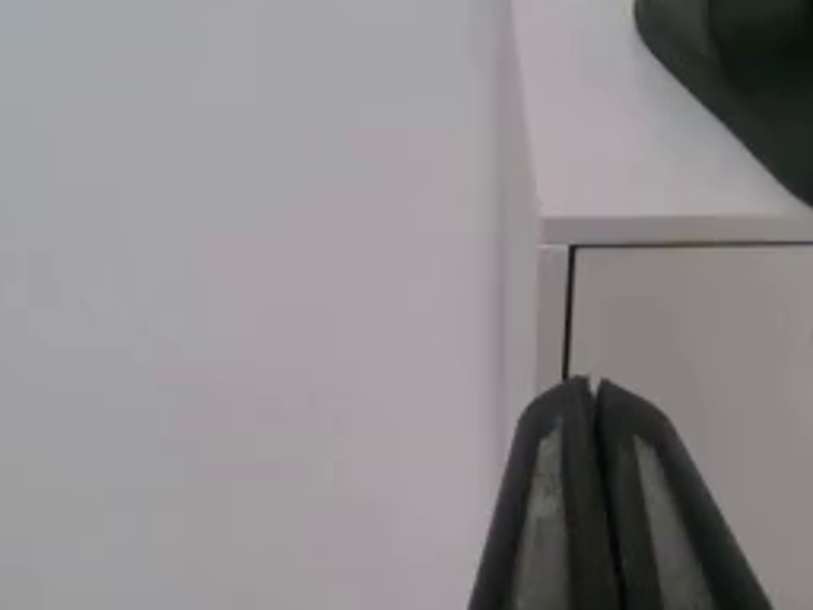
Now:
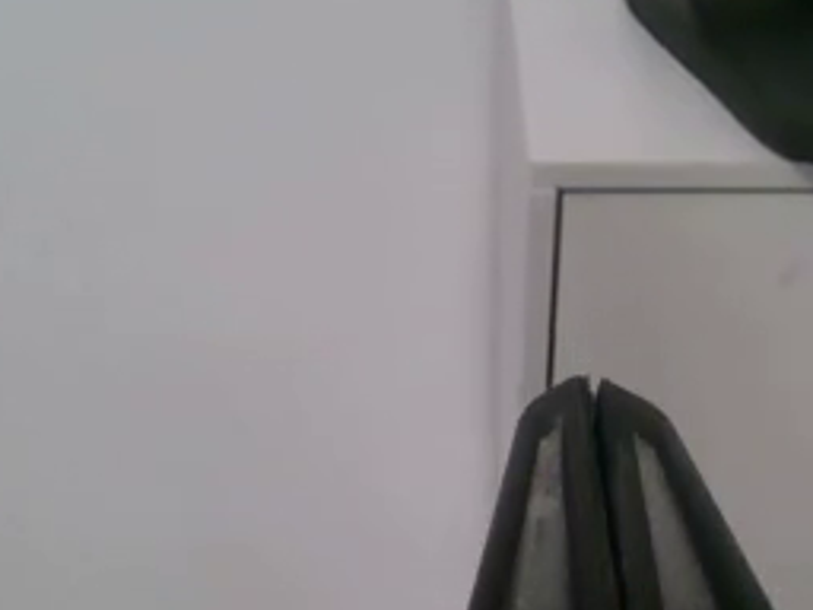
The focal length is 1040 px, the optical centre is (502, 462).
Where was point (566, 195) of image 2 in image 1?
[579, 250]
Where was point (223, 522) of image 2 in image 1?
[224, 558]
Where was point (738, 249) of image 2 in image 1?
[765, 305]
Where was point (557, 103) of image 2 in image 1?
[568, 148]
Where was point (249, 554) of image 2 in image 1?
[251, 590]
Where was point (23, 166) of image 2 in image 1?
[11, 201]
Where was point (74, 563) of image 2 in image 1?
[71, 601]
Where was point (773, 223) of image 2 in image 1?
[803, 278]
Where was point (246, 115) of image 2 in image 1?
[241, 146]
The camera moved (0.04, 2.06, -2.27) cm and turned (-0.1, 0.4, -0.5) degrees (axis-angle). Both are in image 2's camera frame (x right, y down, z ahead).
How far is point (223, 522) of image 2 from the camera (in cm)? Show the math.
Match in image 1: (224, 558)
Lens distortion: small
With the camera's turn undone = (224, 558) rotated by (0.1, -0.4, 0.5) degrees = (215, 554)
Parallax in y = 554 - 522 = 32 px
Pixels from centre = 554 - 462 = 92 px
Depth = (focal length · move down - pixels from centre · move ahead) / parallax = (1040 · 2.06 - 92 · (-2.27)) / 32 = (2142.4 - (-208.84)) / 32 = 2351.24 / 32 = 73.5 cm
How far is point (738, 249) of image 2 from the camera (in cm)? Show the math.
Match in image 1: (765, 305)
Lens distortion: small
With the camera's turn undone = (765, 305) rotated by (0.1, -0.4, 0.5) degrees = (759, 306)
Parallax in y = 306 - 249 = 57 px
Pixels from centre = 306 - 462 = -156 px
Depth = (focal length · move down - pixels from centre · move ahead) / parallax = (1040 · 2.06 - (-156) · (-2.27)) / 57 = (2142.4 - 354.12) / 57 = 1788.28 / 57 = 31.4 cm
